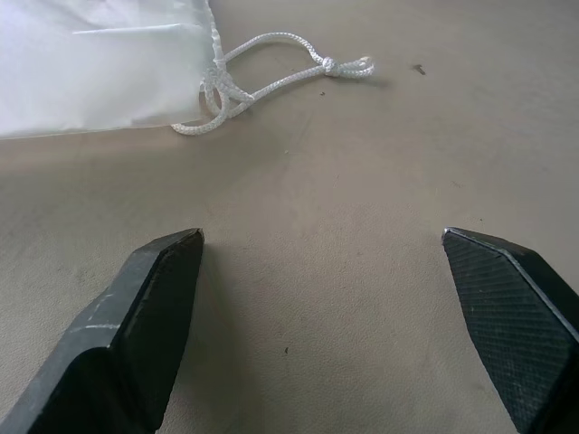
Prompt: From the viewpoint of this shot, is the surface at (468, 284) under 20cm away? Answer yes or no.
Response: yes

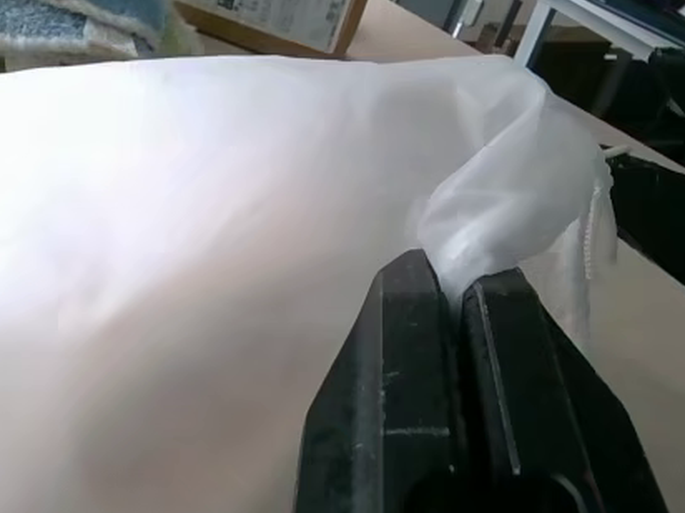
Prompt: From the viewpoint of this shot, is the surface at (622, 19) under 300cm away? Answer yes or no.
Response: yes

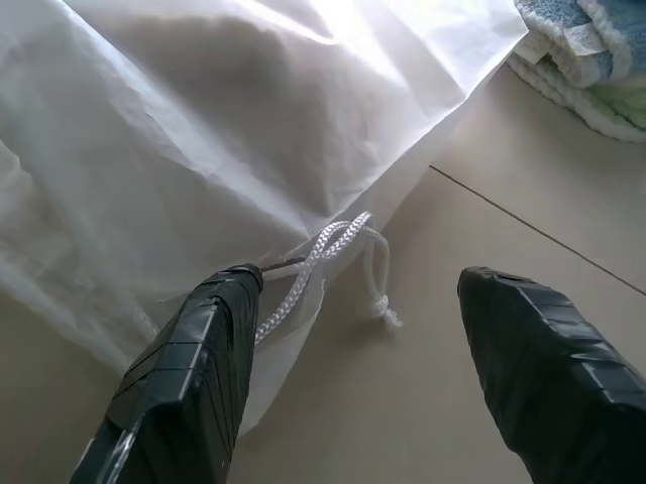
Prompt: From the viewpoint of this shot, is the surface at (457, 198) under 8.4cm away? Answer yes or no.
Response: no

